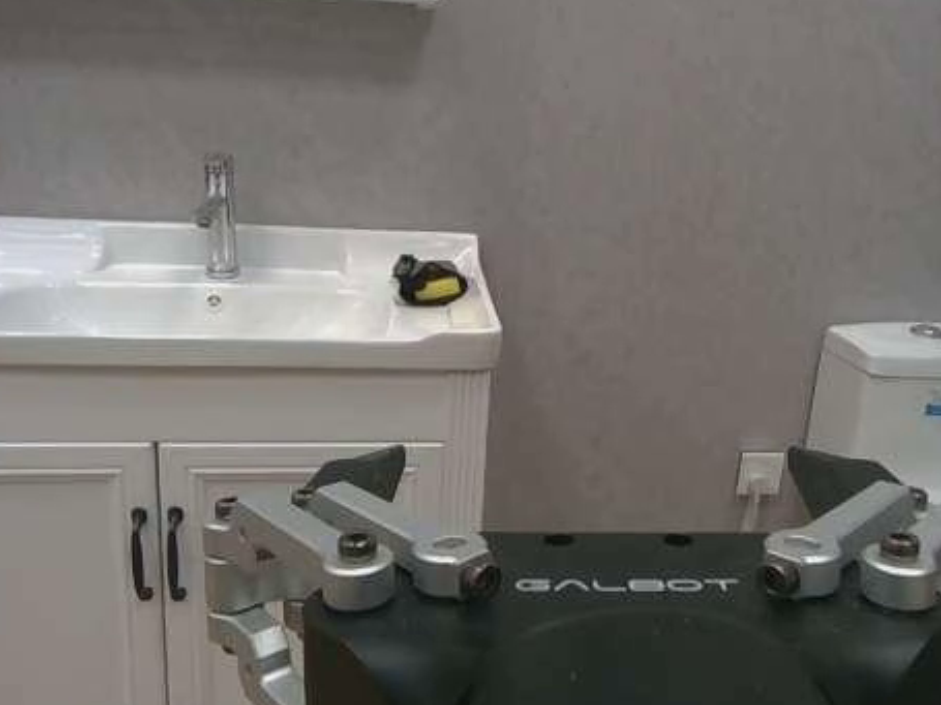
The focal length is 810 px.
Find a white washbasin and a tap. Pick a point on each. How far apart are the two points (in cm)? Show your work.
White washbasin: pixel (79, 292), depth ≈ 119.1 cm
Tap: pixel (211, 218), depth ≈ 123.3 cm
Difference in the image plane ≈ 21.3 cm
Depth difference = 123.3 - 119.1 = 4.2 cm
Distance = √(difference in the image plane² + depth difference²) = √(21.3² + 4.2²) = 21.7 cm
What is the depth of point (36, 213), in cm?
127.4
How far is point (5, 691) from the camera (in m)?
0.968
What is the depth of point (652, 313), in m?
1.500
